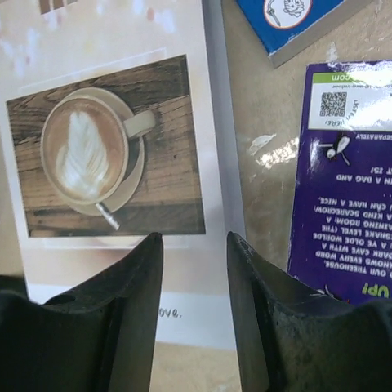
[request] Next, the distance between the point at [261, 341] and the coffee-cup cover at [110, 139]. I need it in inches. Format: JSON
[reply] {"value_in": 5.9}
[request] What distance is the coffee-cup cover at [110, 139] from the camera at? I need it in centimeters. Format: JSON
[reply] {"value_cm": 18.7}
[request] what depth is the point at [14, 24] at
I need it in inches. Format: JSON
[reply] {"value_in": 7.9}
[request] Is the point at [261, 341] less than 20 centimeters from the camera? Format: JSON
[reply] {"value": true}
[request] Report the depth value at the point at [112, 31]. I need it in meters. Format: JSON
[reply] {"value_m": 0.177}
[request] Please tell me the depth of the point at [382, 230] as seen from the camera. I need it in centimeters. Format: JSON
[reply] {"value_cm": 16.2}
